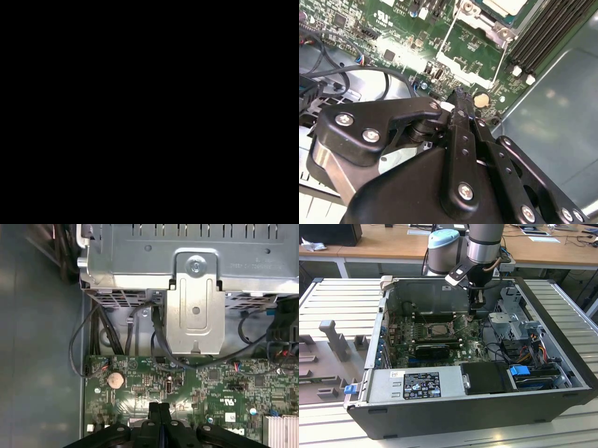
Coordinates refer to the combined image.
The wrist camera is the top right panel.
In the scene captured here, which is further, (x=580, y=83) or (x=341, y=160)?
(x=580, y=83)

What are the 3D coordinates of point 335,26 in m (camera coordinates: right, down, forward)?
(-0.119, -0.090, 0.193)

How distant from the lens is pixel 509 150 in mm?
110

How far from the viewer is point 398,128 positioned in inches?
3.66

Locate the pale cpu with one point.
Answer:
(505,6)

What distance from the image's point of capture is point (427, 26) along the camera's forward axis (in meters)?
0.194

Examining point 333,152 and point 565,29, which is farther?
point 565,29

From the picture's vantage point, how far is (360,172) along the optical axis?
64 mm

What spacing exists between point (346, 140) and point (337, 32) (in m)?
0.184

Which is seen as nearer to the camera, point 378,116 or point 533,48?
point 378,116

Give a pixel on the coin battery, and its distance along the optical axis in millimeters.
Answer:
[480,99], 233 millimeters

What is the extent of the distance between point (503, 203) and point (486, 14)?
0.570 feet

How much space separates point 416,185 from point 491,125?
0.208 metres

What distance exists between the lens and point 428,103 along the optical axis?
113 mm

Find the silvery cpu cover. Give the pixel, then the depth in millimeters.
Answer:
(483, 23), 187 millimeters

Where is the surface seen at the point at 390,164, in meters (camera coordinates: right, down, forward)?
(-0.058, 0.054, 0.186)

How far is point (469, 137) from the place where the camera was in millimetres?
94

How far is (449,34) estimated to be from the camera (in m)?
0.198

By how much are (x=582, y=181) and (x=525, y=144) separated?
69 millimetres

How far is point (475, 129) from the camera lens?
120 millimetres
